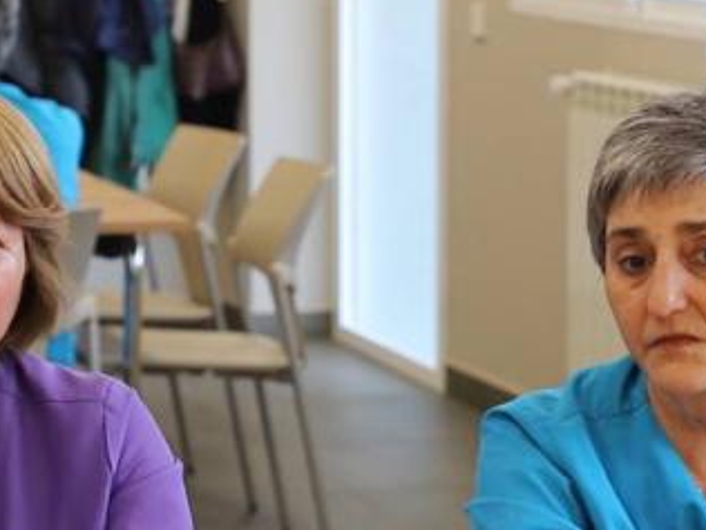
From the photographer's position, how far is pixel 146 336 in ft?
18.5

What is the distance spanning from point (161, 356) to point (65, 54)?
273cm

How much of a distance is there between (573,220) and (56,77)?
95.7 inches

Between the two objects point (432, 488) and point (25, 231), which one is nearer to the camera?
point (25, 231)

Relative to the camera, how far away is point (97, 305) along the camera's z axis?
19.8 feet

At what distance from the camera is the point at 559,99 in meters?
6.42

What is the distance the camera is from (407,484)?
6.21 metres

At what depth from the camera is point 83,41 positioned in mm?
7938

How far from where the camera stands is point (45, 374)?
2.21 m

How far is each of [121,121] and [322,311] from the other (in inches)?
42.2

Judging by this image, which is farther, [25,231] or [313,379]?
[313,379]

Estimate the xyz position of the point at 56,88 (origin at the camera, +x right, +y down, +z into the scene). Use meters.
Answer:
(-1.06, -0.63, 7.89)

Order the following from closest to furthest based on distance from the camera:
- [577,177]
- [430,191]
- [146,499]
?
[146,499] < [577,177] < [430,191]

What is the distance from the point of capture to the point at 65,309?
2345 millimetres

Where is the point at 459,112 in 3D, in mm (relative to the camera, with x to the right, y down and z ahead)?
(344, -493, 7191)

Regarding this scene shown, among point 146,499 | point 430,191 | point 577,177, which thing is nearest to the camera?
point 146,499

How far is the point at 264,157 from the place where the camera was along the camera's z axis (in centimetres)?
821

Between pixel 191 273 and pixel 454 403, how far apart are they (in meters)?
1.46

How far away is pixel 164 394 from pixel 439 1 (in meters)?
1.60

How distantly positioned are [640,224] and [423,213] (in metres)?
5.57

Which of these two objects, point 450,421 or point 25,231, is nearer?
point 25,231

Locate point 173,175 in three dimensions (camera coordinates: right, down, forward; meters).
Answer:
(-0.52, -0.26, 6.35)

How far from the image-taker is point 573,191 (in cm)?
615
